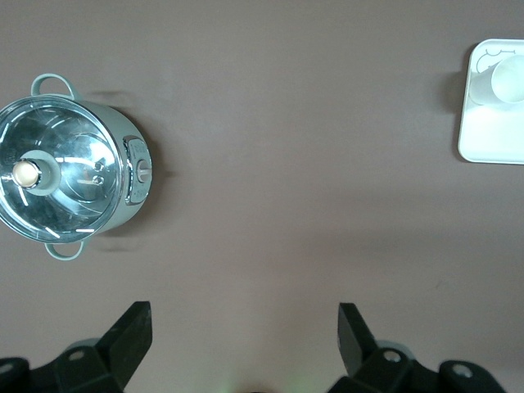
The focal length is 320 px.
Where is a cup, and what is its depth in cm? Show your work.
Location: (509, 79)
Endpoints: (496, 63), (496, 104)
Size in pixels = 104 − 63 = 41 px
True size ≈ 6.9 cm
Depth = focal length × true size ÷ size in pixels = 320 × 6.9 ÷ 41 = 53.9 cm
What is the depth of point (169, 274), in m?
0.671
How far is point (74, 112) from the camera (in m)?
0.513
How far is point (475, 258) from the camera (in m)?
0.639
